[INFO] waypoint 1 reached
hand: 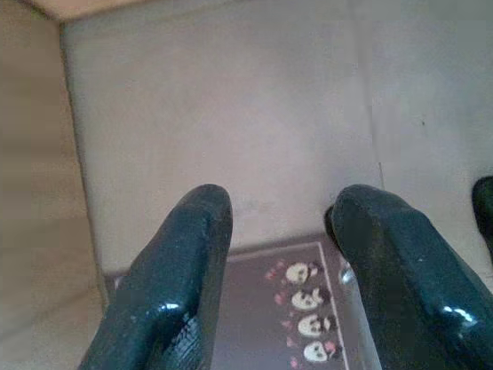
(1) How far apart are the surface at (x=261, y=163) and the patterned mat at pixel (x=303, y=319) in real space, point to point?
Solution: About 287 mm
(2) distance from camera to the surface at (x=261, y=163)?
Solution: About 651 mm
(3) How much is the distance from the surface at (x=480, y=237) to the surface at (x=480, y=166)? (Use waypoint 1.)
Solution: About 119 mm
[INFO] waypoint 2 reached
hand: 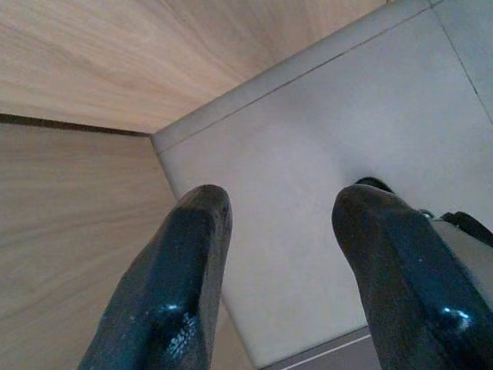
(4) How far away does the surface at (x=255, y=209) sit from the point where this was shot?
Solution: About 653 mm
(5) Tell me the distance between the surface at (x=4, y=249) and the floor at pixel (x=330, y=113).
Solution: About 489 mm
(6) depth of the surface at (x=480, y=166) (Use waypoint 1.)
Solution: About 590 mm
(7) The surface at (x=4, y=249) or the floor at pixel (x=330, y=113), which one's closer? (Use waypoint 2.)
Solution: The surface at (x=4, y=249)
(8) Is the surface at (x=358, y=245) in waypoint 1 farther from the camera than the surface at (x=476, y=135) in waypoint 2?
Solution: No
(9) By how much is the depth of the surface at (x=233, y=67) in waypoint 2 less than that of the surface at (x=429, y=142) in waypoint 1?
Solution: 83 mm
